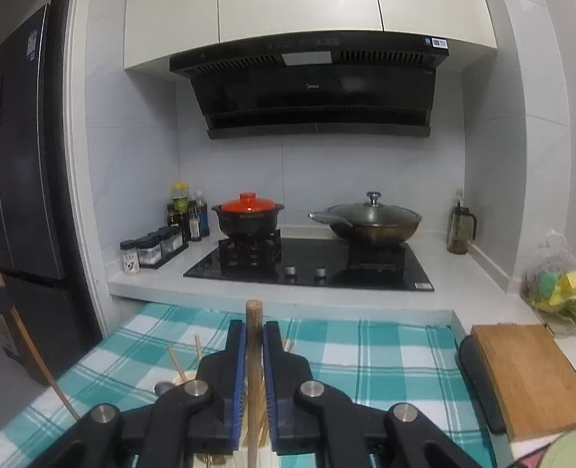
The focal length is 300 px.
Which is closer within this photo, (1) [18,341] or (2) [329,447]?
(2) [329,447]

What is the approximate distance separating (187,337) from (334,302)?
361mm

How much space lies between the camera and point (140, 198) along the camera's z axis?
3.263ft

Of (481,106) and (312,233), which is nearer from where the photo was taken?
(481,106)

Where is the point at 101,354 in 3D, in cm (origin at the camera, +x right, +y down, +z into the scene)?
(-42.3, 27.8, 55.8)

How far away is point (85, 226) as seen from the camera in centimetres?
72.7

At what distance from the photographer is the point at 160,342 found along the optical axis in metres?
0.628

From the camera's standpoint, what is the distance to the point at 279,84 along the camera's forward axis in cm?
94.6

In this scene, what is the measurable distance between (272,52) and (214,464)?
0.951 meters

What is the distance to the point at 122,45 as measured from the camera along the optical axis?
2.597ft

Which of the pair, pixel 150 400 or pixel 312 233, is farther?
pixel 312 233

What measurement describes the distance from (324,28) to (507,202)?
718 millimetres

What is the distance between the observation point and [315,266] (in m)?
0.934

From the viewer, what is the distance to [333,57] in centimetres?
81.9

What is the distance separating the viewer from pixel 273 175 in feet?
4.011

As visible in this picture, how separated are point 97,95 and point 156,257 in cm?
58.0

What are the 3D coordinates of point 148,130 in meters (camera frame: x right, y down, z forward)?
(-0.519, -0.402, 1.011)

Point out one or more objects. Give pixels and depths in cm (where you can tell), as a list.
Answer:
- dark fridge (21, 155): 71.8 cm
- upright wooden chopstick (254, 309)
